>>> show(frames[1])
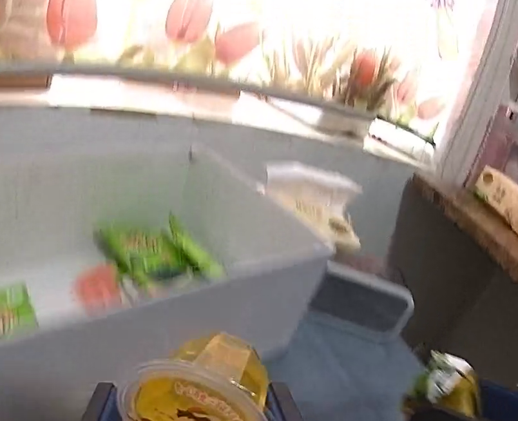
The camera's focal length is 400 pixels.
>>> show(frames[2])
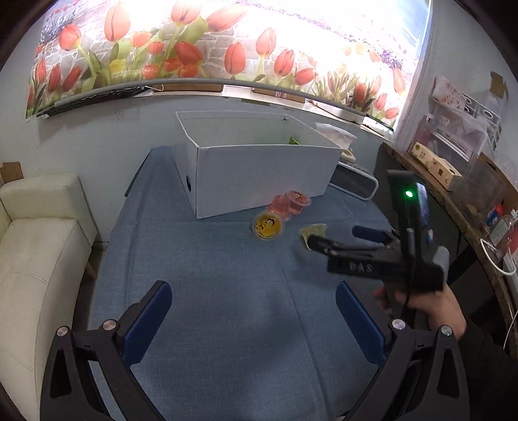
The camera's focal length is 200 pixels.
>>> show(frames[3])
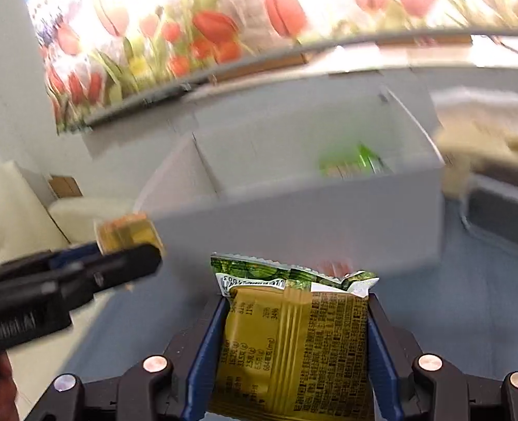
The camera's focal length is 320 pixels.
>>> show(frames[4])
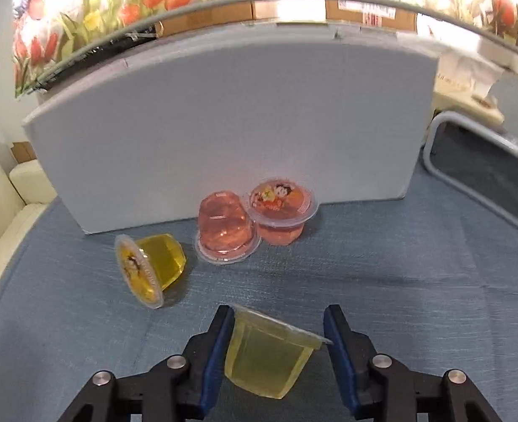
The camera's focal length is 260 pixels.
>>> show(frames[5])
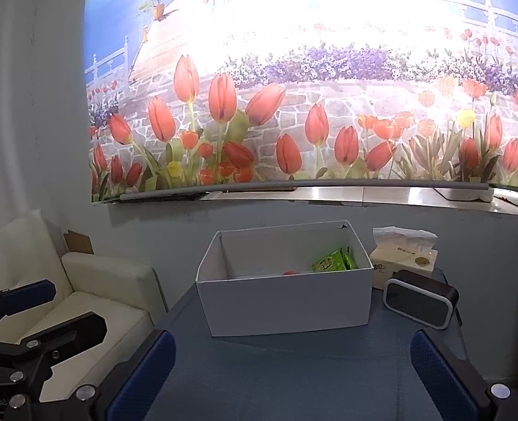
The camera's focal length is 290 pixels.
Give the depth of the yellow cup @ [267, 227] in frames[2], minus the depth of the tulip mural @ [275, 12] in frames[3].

-6.3 in

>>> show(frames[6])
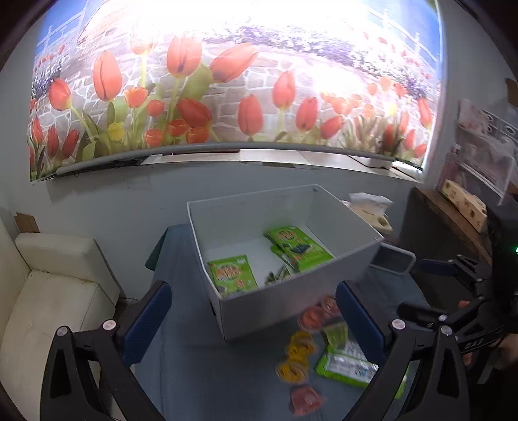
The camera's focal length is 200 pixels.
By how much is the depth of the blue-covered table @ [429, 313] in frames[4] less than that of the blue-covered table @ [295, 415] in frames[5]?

7.2 in

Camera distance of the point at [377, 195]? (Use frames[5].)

28.6 in

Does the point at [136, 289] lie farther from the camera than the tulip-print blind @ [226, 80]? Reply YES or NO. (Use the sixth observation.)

YES

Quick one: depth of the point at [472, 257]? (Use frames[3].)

10.6 in

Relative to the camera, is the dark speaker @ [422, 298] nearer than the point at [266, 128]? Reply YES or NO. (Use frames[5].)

YES

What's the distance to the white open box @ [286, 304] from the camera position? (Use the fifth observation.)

17.4 in

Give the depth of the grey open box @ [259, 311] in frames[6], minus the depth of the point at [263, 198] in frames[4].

3.1 in

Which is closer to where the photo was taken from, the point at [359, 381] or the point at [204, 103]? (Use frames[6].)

The point at [359, 381]

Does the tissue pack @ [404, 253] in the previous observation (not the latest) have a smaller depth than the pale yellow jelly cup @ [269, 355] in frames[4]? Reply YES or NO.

NO

